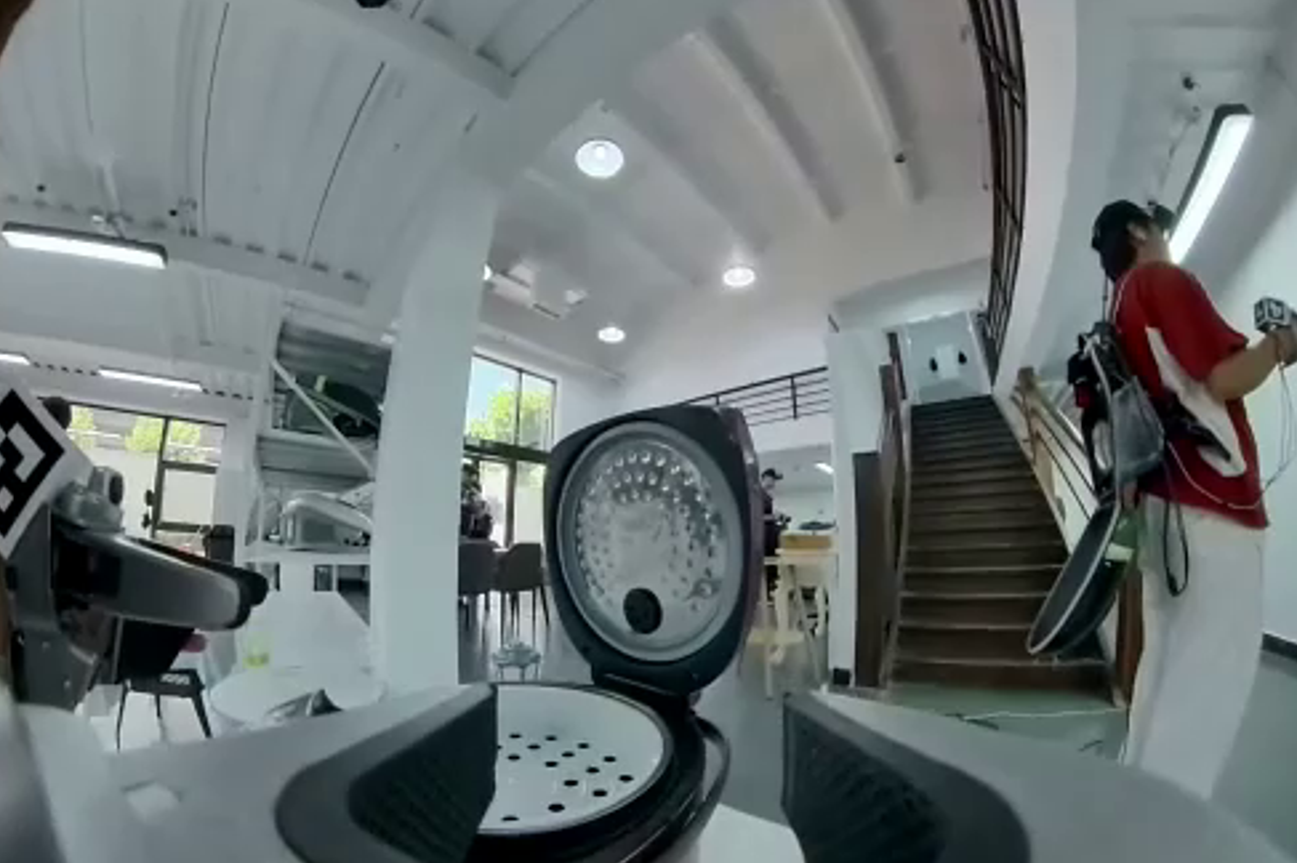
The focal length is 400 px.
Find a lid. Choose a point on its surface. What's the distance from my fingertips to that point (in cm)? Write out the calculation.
Where the fingertips would meet: pixel (612, 681), depth ≈ 10.7 cm
Lid: pixel (656, 504), depth ≈ 37.9 cm
Ahead = object depth − fingertip depth = 37.9 − 10.7 = 27.2 cm
Right of the fingertips ≈ 2.5 cm
Down from the fingertips ≈ -4.1 cm
Distance = √(ahead² + right² + down²) = √(27.2² + 2.5² + (-4.1)²) = 27.6 cm
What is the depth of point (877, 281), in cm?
509.2
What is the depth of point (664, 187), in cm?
443.0
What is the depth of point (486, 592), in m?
3.206
